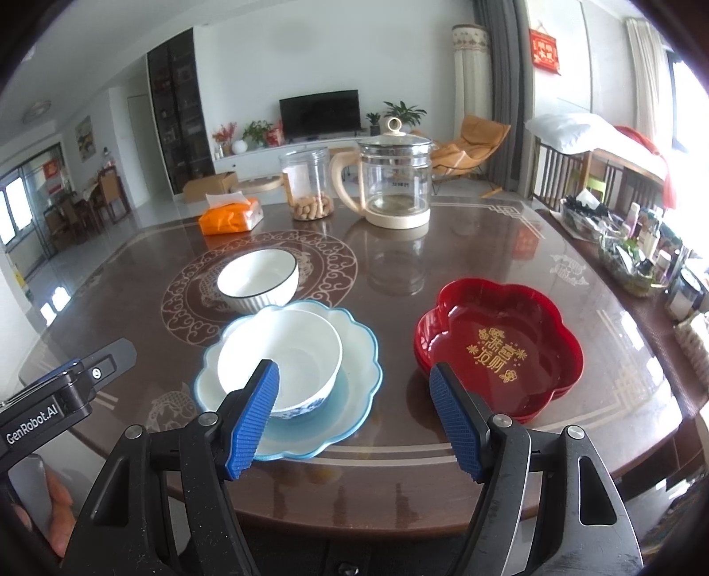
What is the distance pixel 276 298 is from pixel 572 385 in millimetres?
331

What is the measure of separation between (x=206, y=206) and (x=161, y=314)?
266.1cm

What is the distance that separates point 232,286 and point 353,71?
2.919 metres

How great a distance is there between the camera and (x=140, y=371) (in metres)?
0.291

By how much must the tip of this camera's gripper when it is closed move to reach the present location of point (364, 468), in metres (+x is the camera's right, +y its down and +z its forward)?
(0.011, 0.114, 0.072)

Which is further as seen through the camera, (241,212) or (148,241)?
(148,241)

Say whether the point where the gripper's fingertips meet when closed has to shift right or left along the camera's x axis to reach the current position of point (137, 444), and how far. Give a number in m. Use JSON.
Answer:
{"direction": "left", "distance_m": 0.066}

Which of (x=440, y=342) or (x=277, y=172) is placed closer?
(x=440, y=342)

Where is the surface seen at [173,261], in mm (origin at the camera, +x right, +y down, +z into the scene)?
(-406, -73, 529)

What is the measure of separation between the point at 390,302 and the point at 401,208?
0.846 ft

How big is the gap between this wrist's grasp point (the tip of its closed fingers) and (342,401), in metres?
0.135

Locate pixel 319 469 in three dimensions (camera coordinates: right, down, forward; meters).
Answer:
(-0.027, 0.154, 0.203)

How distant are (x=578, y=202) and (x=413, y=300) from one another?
0.732m

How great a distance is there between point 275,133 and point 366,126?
0.981 m

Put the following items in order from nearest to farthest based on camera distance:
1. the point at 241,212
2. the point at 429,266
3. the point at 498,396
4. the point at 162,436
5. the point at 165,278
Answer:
the point at 162,436 < the point at 498,396 < the point at 429,266 < the point at 165,278 < the point at 241,212

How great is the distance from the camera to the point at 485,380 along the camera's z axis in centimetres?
23.3

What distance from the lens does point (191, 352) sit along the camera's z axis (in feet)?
1.043

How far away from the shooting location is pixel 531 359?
240 millimetres

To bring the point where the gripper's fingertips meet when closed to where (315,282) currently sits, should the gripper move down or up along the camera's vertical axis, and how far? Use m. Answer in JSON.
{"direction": "up", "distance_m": 0.053}

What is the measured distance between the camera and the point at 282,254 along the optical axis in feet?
1.249

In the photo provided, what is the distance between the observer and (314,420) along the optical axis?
0.763 feet

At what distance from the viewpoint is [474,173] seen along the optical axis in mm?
2383

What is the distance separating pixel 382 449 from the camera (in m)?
0.214

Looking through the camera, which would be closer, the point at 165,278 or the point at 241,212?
the point at 165,278

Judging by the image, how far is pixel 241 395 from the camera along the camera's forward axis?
0.285 feet

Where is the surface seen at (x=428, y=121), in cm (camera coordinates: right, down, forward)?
(82.7, -182.2, 240.5)

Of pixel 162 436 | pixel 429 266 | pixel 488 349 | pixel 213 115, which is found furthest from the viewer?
pixel 213 115
